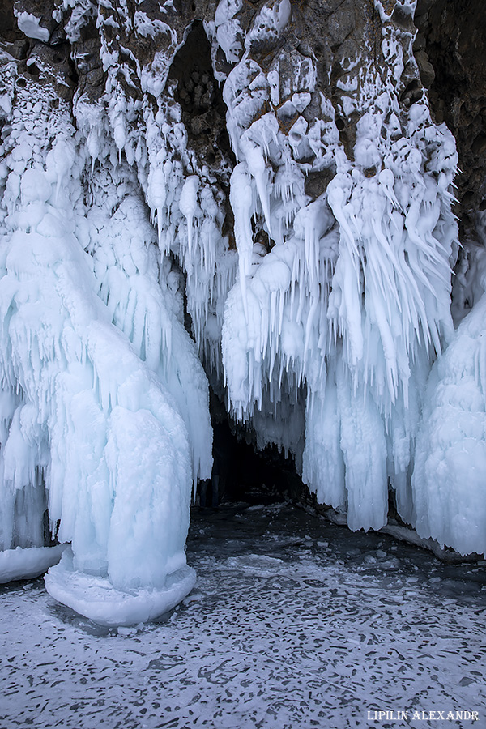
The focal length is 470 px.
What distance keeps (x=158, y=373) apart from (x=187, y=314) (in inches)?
43.6

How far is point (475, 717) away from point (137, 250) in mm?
4744

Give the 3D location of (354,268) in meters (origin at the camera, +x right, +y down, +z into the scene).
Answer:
(1.04, -0.89, 4.33)

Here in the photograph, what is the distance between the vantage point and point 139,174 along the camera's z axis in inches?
200

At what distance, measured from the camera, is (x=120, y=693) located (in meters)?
2.75

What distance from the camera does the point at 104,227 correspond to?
5184 mm

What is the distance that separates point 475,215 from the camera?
5.17 metres

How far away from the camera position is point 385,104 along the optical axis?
4137mm

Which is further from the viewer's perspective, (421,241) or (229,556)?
(229,556)

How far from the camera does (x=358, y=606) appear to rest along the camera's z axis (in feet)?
12.5

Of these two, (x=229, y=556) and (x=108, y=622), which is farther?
(x=229, y=556)

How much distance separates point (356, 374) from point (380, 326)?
549 mm

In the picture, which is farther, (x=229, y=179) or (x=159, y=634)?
(x=229, y=179)

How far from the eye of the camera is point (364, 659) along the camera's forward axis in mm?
3033

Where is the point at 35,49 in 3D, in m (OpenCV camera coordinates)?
(-2.26, -3.43, 5.07)

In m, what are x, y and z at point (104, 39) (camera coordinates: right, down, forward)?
(-1.42, -3.33, 4.77)

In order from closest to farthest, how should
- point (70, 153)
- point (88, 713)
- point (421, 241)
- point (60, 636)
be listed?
point (88, 713) < point (60, 636) < point (421, 241) < point (70, 153)

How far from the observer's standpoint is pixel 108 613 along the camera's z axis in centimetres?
348

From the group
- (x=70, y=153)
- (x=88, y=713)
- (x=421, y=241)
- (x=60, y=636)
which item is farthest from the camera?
(x=70, y=153)

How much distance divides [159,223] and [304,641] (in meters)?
3.98

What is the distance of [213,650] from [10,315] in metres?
3.47

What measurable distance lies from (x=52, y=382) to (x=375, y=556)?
385 cm

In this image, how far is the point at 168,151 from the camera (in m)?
4.88
